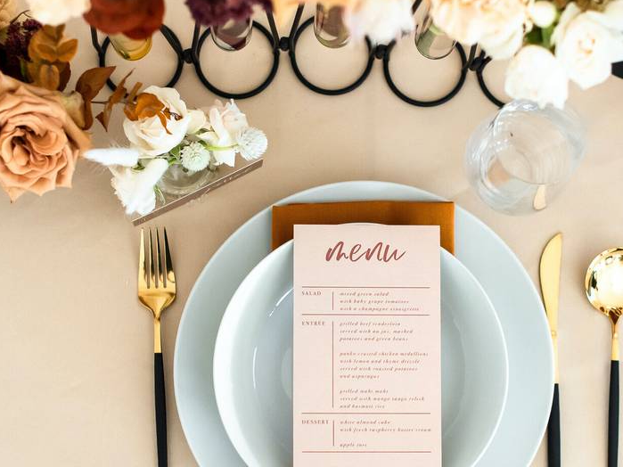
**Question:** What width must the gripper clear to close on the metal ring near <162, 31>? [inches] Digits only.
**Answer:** 2.5

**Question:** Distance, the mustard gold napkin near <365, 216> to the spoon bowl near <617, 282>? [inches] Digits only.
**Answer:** 7.3

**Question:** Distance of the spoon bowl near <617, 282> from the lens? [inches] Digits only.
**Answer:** 26.9

